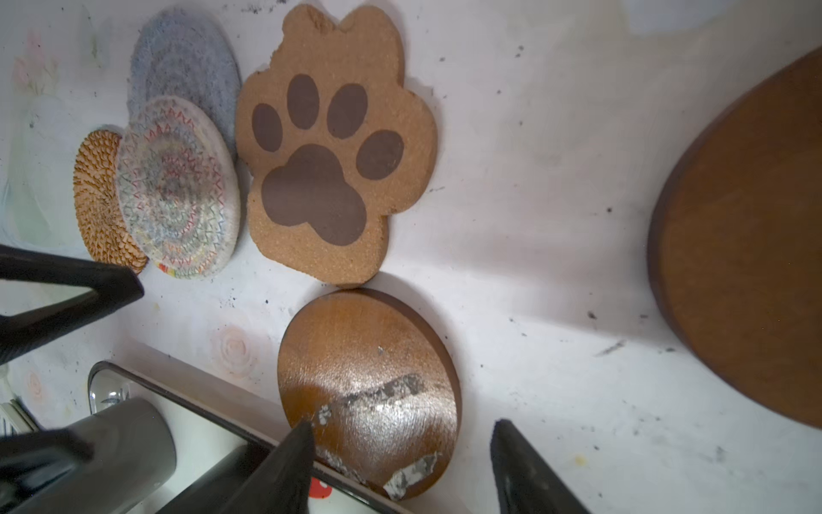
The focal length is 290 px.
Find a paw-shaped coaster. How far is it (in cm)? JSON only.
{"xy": [338, 134], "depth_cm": 14.0}
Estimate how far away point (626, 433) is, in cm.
11.6
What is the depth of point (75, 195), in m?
0.24
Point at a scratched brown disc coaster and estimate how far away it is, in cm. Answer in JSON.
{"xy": [366, 375], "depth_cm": 15.1}
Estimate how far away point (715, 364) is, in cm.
9.3
